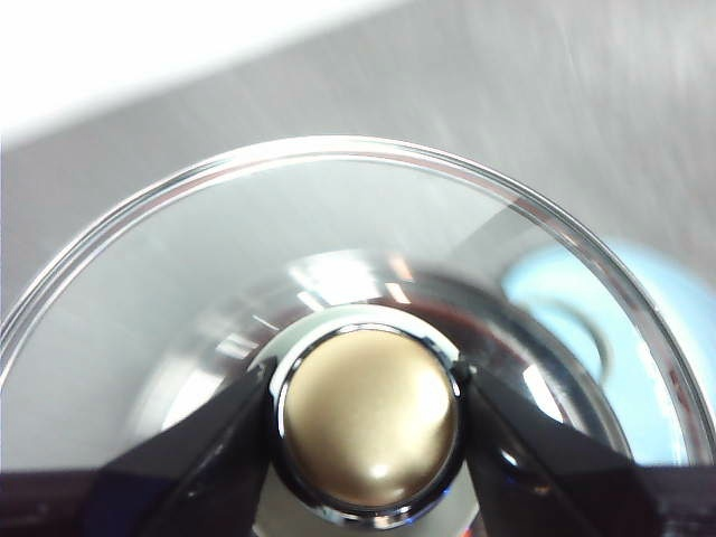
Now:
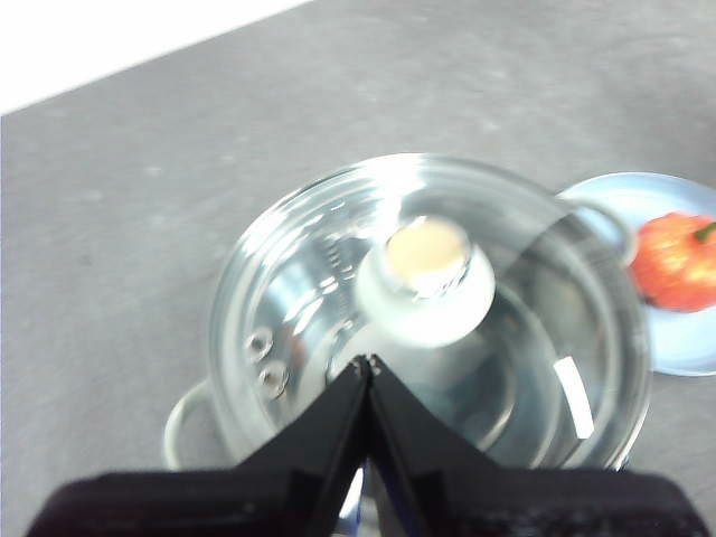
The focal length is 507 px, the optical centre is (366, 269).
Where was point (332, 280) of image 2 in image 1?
hidden
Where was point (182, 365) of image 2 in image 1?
hidden
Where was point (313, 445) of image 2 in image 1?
on the gripper
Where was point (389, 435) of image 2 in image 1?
on the gripper
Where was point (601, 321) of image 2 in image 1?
hidden
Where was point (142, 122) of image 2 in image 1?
[49, 194]
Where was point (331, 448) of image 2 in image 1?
on the gripper
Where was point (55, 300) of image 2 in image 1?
out of view
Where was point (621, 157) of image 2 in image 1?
hidden
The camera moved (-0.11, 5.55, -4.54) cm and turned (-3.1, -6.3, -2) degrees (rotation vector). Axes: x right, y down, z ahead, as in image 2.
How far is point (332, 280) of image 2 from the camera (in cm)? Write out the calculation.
In image 1: hidden, so can't triangulate
Estimated depth ≈ 35.9 cm
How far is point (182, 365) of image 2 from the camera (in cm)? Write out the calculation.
In image 1: hidden, so can't triangulate
Estimated depth ≈ 43.1 cm
